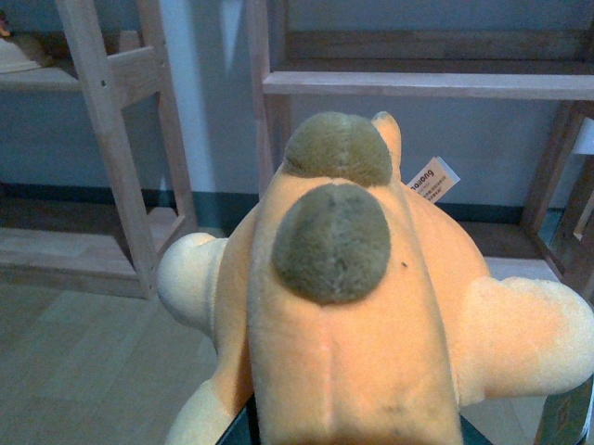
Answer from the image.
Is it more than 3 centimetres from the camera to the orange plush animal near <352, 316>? Yes
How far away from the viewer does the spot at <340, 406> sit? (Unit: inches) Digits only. 2.5
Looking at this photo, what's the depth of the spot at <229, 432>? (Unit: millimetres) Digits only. 72
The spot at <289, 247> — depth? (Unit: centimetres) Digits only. 7.0
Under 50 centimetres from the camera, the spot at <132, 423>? No
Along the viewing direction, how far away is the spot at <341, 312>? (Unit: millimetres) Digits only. 67
